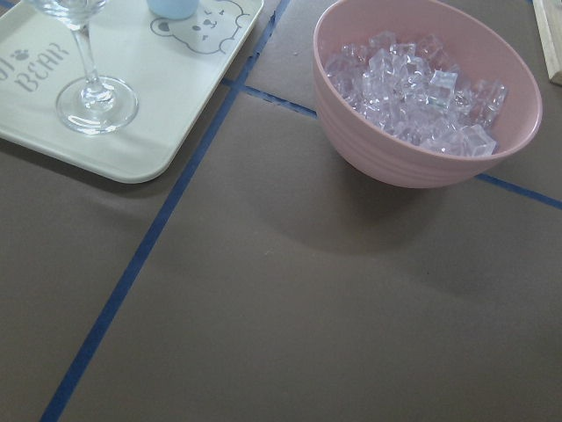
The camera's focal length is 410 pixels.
The spot at (x=105, y=345) and the ice seen at (x=413, y=85) are 33 cm apart.
The ice seen at (x=413, y=85) has a depth from the camera of 37 cm.
Measured from the camera, the farther of the spot at (x=465, y=184) and the spot at (x=433, y=287) is the spot at (x=465, y=184).
The real-world distance between the spot at (x=465, y=184) and the spot at (x=238, y=173) is approximately 23 cm.
The spot at (x=238, y=173) has a depth from the camera of 37 cm.
In the real scene, the spot at (x=263, y=198) and the spot at (x=433, y=287) are separated by 16 cm, point to point.
The spot at (x=321, y=196) sits deeper in the scene than the spot at (x=408, y=391), by 7 cm.
In camera coordinates, the spot at (x=263, y=198) has a depth of 36 cm.
